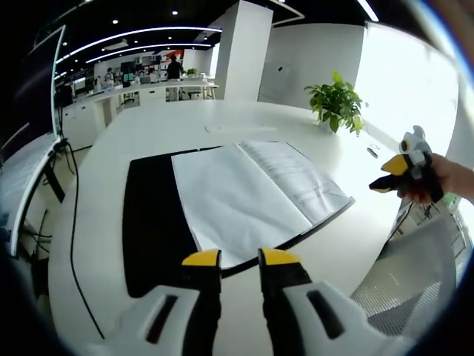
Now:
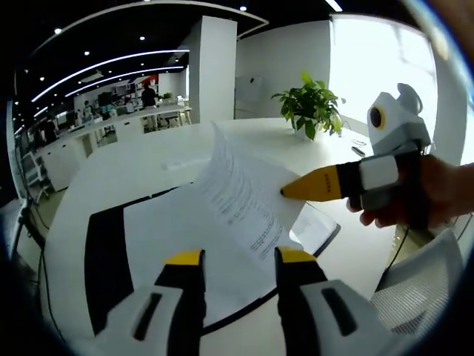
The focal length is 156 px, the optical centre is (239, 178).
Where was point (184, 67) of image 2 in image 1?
[211, 46]
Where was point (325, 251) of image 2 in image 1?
[344, 213]
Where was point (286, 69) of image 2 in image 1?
[315, 64]
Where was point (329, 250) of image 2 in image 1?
[347, 214]
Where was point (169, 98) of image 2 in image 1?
[193, 73]
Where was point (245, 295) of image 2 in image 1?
[290, 230]
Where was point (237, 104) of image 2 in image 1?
[261, 89]
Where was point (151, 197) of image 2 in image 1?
[199, 150]
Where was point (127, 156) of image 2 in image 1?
[164, 117]
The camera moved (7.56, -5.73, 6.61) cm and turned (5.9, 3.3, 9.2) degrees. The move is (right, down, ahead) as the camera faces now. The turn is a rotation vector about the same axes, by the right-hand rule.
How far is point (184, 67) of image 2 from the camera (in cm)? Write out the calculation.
Same point in image 1: (211, 46)
Lens distortion: too large to triangulate
Depth by eye ≈ 545.1 cm
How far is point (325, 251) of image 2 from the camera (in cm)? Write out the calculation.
Same point in image 1: (344, 213)
Lens distortion: too large to triangulate
Depth by eye ≈ 22.3 cm
